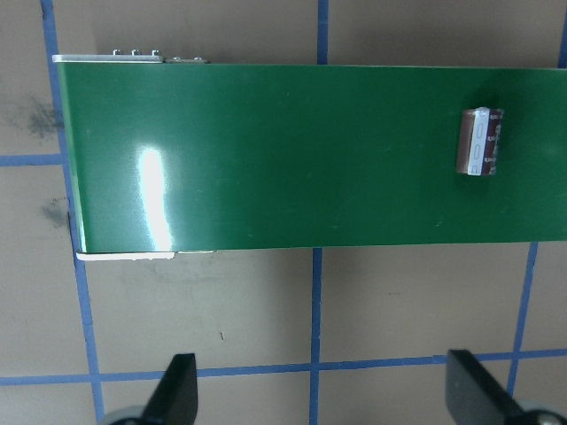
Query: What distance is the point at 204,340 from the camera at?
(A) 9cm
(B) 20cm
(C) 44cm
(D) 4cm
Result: (C) 44cm
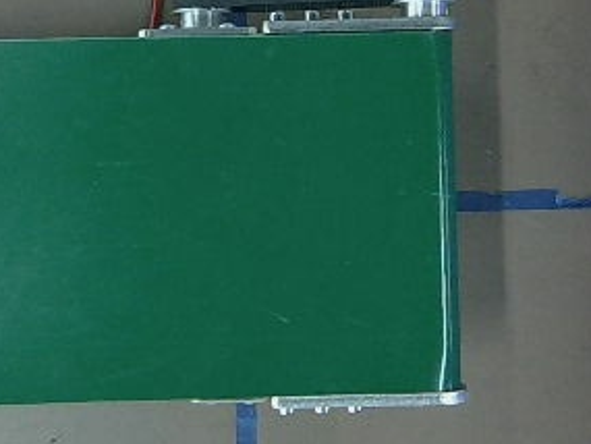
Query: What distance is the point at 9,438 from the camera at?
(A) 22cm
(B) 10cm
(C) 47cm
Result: (C) 47cm
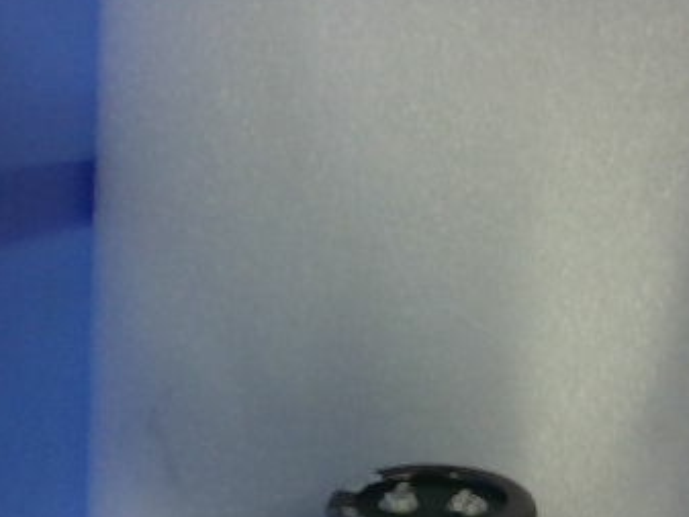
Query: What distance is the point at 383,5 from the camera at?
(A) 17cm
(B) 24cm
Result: (A) 17cm
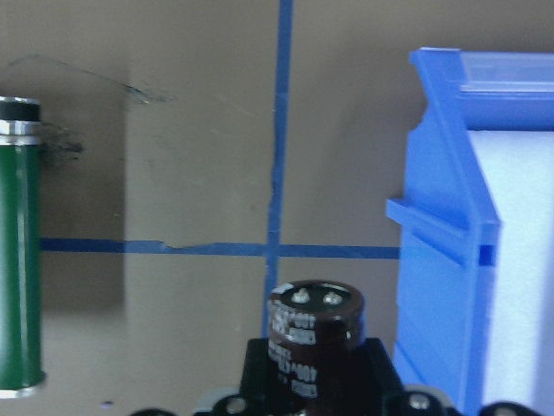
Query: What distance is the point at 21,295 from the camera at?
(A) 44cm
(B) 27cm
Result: (B) 27cm
